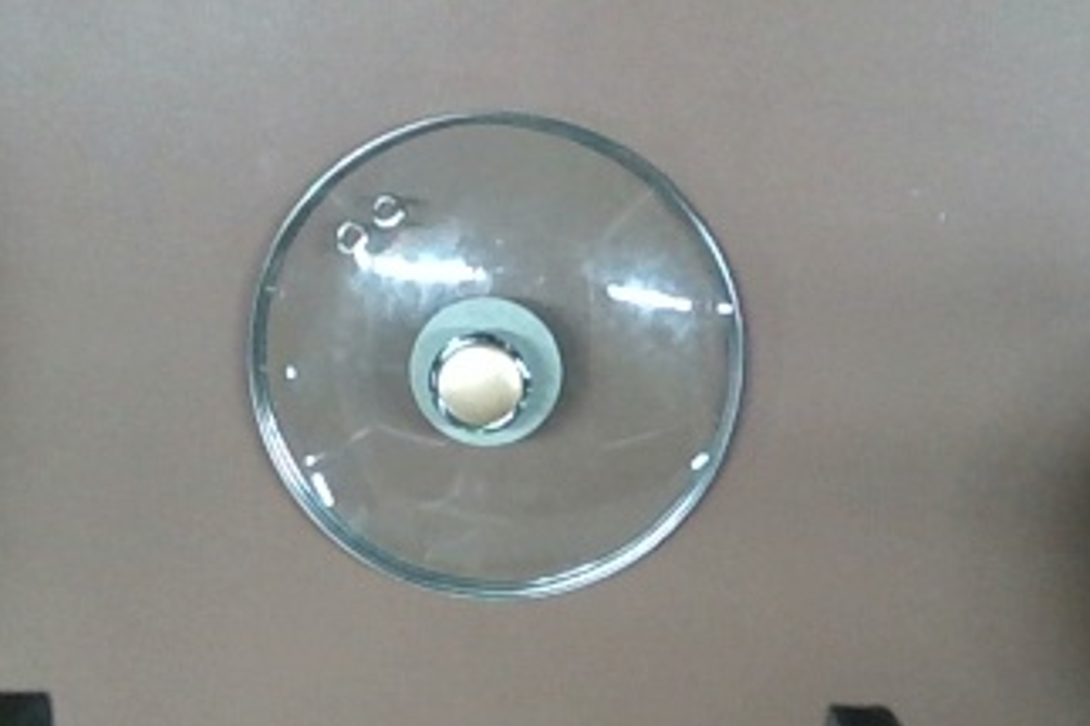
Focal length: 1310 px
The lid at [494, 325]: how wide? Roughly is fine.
239 millimeters
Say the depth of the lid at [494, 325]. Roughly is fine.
595 millimeters
